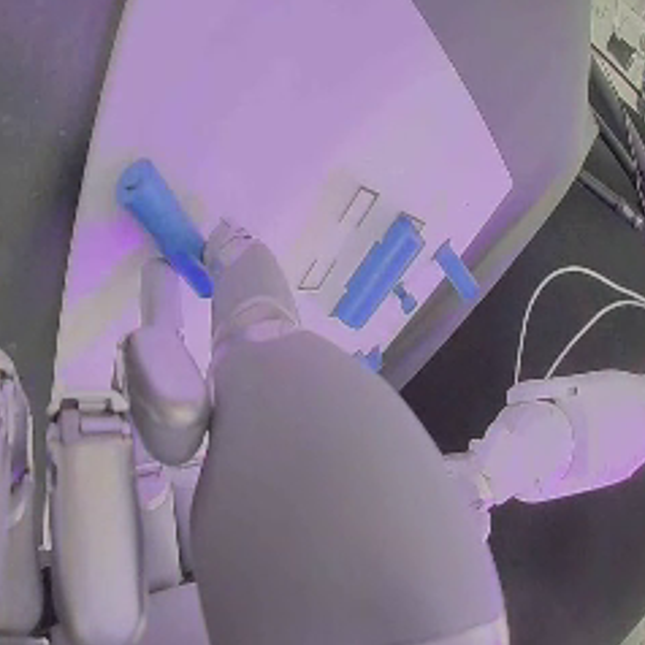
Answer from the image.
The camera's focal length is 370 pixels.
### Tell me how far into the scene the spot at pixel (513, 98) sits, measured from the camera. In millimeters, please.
roughly 243 mm

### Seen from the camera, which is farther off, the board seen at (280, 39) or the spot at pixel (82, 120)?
the board seen at (280, 39)

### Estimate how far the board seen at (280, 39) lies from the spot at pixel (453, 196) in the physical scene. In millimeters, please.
roughly 205 mm

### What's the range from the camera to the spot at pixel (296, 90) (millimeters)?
roughly 123 mm

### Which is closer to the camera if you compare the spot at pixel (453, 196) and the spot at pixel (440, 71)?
the spot at pixel (440, 71)

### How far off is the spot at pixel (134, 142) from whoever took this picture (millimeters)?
roughly 94 mm

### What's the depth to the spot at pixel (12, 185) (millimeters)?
roughly 77 mm

